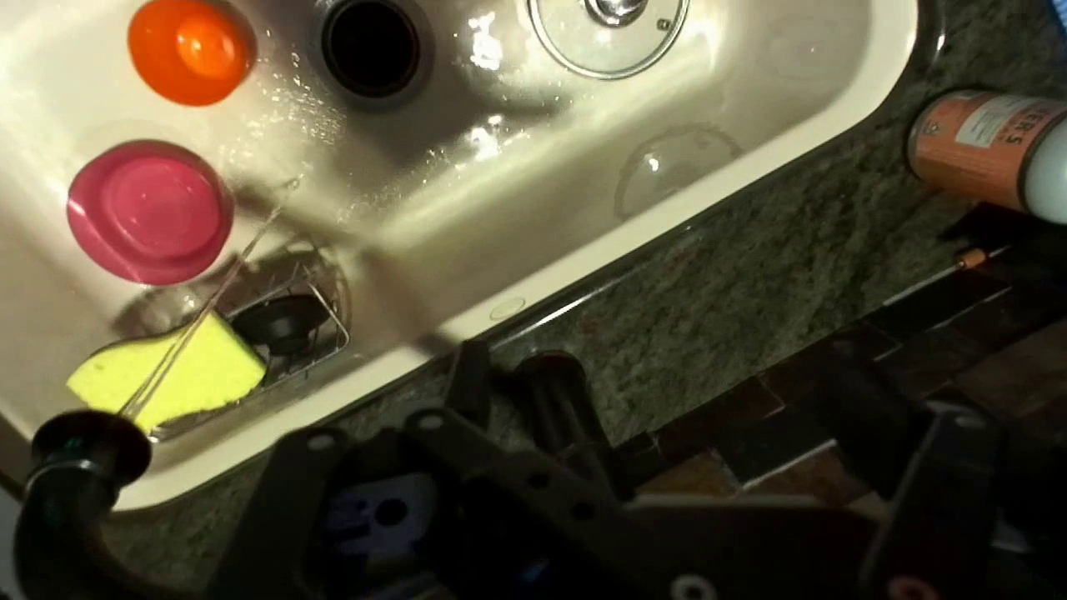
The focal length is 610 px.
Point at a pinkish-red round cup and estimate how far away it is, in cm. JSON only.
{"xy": [149, 212], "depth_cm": 56.4}
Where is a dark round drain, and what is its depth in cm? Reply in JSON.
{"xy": [372, 51], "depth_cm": 56.0}
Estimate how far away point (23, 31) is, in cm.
49.0
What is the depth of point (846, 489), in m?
0.385
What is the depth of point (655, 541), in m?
0.077
